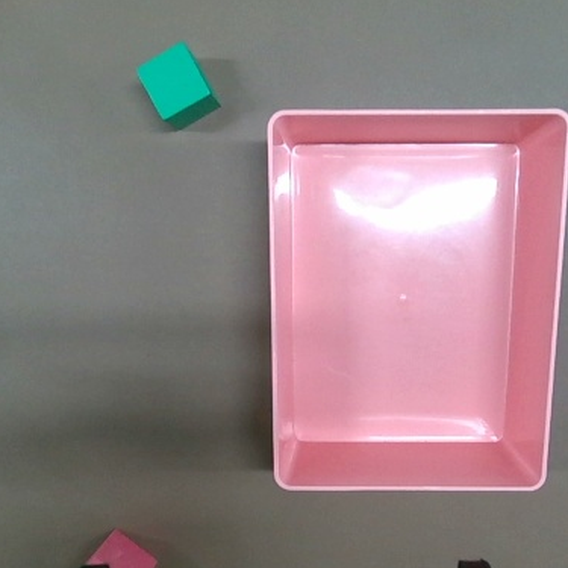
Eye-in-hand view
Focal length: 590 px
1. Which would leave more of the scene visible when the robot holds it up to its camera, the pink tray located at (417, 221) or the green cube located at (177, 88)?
The green cube
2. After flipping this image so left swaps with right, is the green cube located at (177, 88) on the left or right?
Right
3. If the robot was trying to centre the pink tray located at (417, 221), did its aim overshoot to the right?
No
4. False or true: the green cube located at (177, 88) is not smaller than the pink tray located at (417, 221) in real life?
False
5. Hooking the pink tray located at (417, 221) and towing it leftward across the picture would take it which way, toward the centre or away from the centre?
Toward the centre
